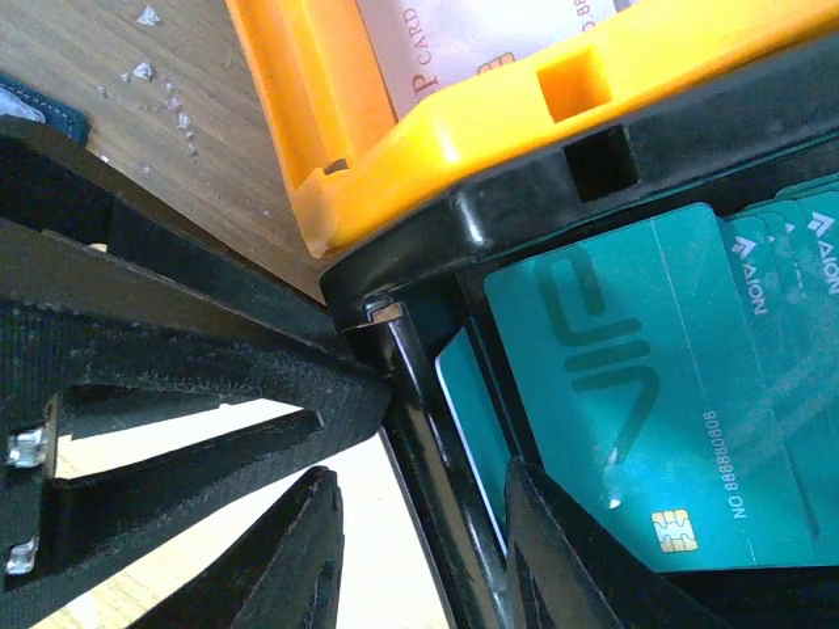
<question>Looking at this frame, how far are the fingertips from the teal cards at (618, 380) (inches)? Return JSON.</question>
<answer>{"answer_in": 2.2}</answer>
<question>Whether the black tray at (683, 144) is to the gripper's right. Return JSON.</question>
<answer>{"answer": true}</answer>
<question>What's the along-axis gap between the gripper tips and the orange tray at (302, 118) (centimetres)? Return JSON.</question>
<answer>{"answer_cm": 4.2}</answer>
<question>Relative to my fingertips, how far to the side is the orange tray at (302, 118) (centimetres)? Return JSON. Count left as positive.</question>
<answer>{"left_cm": 2.5}</answer>
